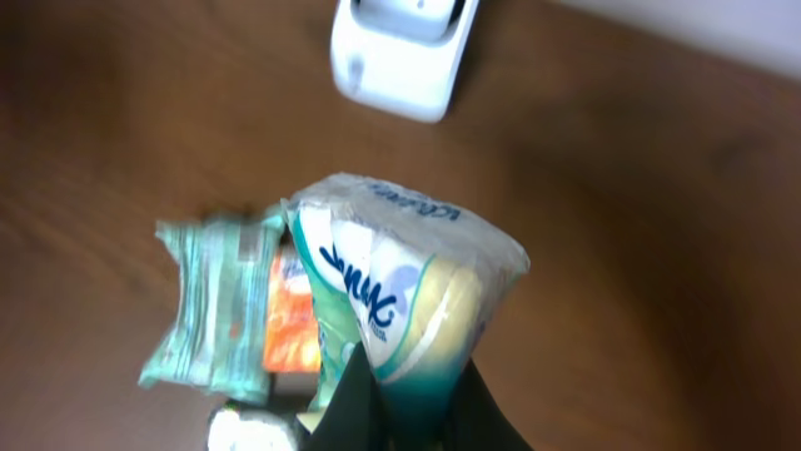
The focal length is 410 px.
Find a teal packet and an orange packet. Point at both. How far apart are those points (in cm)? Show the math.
Teal packet: at (207, 356), depth ~ 25.1 cm
Orange packet: at (290, 337), depth ~ 25.8 cm
Offset across the image ~ 5.2 cm
Depth offset = 25.8 - 25.1 = 0.7 cm
Total distance = sqrt(offset across the image**2 + depth offset**2) = sqrt(5.2**2 + 0.7**2) = 5.2 cm
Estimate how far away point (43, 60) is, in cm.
33.7
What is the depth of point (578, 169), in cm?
30.7
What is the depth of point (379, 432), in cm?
7.0
